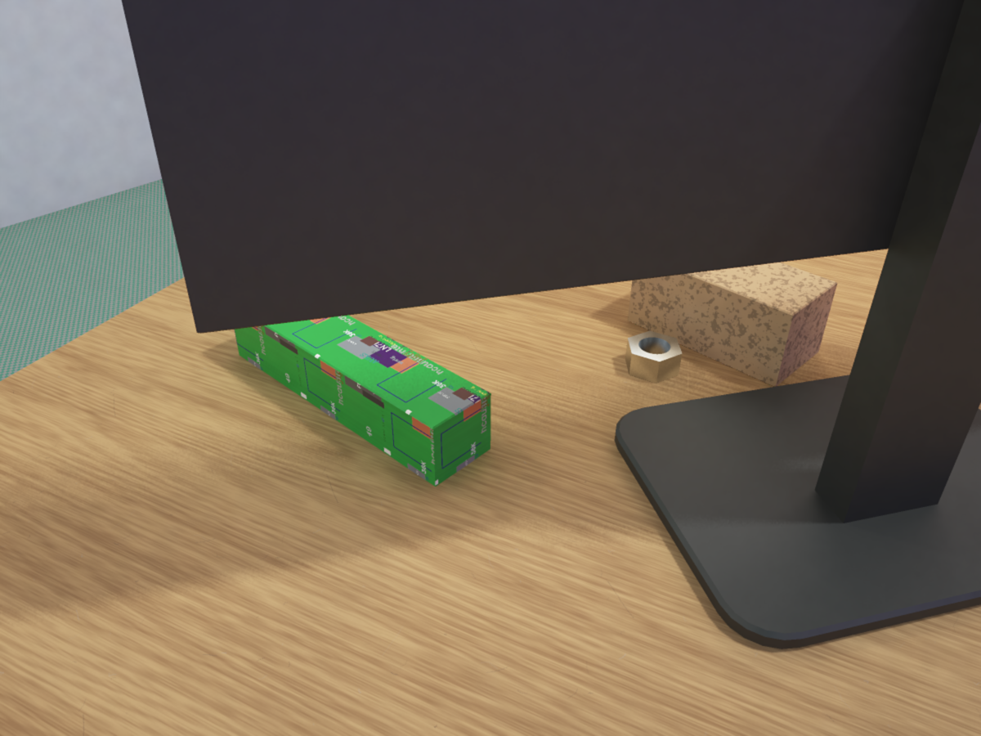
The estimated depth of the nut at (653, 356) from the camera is 517 mm.
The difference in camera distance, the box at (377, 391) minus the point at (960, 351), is 85 mm.
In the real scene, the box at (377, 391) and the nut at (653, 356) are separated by 181 mm, point to point.
